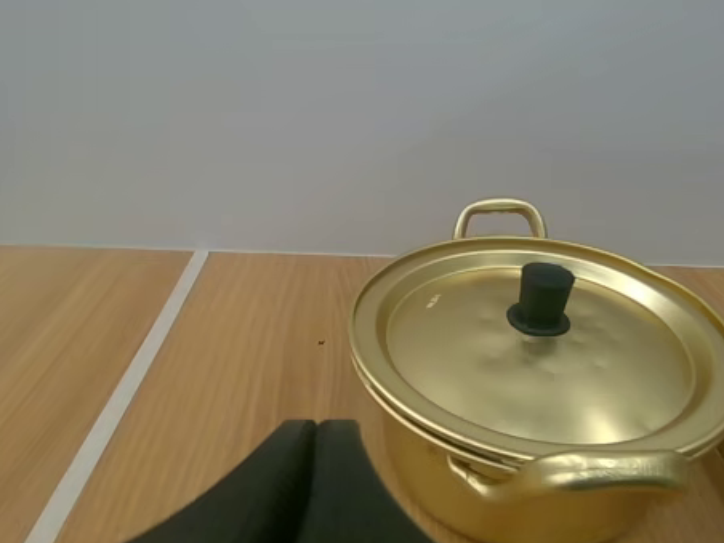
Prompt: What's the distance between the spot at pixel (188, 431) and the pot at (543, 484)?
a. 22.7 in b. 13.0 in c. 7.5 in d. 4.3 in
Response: c

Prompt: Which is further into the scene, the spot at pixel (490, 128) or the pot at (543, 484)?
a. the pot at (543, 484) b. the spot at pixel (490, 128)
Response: b

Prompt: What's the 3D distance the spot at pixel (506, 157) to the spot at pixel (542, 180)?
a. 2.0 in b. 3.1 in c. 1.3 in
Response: c

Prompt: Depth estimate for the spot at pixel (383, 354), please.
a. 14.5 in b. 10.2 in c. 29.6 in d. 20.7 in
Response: b

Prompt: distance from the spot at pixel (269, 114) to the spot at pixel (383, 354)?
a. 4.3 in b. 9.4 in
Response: b

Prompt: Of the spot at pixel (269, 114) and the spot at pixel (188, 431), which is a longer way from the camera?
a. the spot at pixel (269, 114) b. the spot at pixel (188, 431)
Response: a

